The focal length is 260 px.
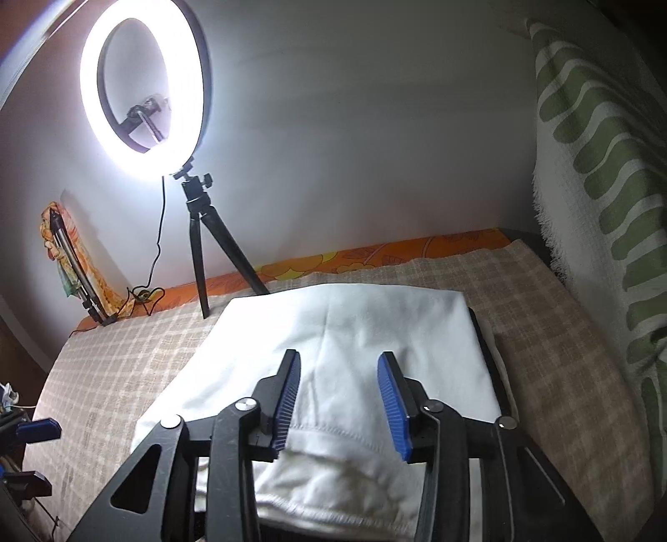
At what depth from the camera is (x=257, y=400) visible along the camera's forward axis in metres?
0.074

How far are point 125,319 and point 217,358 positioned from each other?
1.491 feet

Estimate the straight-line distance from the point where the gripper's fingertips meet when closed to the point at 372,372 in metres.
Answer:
0.024

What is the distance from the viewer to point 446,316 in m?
0.170

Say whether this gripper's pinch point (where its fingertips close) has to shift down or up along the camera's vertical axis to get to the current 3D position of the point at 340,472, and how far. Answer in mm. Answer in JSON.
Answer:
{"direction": "down", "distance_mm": 46}

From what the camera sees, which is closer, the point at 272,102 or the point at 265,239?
the point at 272,102

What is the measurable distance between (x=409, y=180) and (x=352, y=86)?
0.557 feet

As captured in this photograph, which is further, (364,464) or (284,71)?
(284,71)

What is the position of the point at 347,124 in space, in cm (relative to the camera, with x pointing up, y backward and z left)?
(22.7, -31.2, -1.9)

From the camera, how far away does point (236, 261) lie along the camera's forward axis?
12.69 inches

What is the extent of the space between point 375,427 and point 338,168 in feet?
1.132

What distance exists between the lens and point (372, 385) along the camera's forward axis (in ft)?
0.419

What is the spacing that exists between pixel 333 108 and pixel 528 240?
39.7 centimetres

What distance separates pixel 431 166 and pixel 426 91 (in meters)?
0.121

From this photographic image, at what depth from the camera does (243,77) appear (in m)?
0.254

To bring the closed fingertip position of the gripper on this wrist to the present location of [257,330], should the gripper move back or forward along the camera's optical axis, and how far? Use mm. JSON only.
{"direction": "forward", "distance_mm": 55}

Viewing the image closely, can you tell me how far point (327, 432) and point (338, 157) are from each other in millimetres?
349

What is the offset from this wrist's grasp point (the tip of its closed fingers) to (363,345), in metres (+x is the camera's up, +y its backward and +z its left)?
(-0.001, -0.022, -0.016)

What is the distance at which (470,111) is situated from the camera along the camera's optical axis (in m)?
0.284

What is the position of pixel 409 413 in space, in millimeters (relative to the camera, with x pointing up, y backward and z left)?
(-39, -67, -22)

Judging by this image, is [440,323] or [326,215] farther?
[326,215]

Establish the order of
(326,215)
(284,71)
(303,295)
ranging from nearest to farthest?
(303,295), (284,71), (326,215)

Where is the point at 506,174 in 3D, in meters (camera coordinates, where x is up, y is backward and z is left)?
(0.190, -0.342, -0.301)

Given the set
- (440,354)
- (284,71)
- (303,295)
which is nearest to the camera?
(440,354)

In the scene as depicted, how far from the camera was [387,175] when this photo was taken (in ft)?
1.179

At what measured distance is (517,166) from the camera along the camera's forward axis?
329 millimetres

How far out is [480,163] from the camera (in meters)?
0.335
